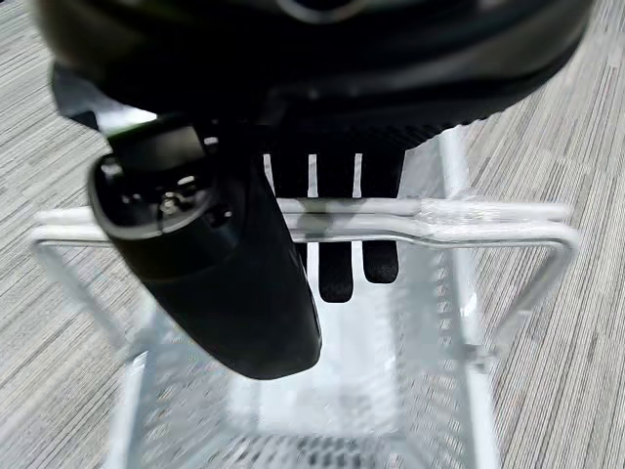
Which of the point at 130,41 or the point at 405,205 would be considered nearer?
the point at 130,41

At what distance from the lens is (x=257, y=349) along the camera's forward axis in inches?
3.14

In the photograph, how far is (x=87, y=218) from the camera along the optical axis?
135mm

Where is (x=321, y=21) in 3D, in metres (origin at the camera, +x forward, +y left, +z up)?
(0.043, -0.002, 0.033)

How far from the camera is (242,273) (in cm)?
6.2

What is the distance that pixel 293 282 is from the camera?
0.249 ft

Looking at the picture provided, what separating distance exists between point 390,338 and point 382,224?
342 millimetres

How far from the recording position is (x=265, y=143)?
6.1cm

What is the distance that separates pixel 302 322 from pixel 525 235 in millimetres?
80

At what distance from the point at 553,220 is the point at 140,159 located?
12.6 centimetres

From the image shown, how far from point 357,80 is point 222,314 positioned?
0.181 feet

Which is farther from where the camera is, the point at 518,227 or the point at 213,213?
the point at 518,227

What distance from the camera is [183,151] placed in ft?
0.176

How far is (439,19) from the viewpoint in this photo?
44 millimetres

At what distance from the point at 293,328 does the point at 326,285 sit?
0.212ft

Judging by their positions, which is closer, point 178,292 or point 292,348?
point 178,292

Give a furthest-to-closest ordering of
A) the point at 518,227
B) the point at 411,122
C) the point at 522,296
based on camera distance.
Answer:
the point at 522,296 > the point at 518,227 > the point at 411,122

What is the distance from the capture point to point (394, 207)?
0.099 metres

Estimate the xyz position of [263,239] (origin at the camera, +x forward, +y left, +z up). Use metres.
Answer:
(0.064, 0.010, 0.001)

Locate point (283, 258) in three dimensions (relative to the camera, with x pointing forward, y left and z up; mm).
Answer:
(71, 7, -4)

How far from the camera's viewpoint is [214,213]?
5.4cm

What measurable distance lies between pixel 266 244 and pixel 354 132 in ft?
0.106

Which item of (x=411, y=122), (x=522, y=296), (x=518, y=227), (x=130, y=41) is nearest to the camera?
(x=130, y=41)
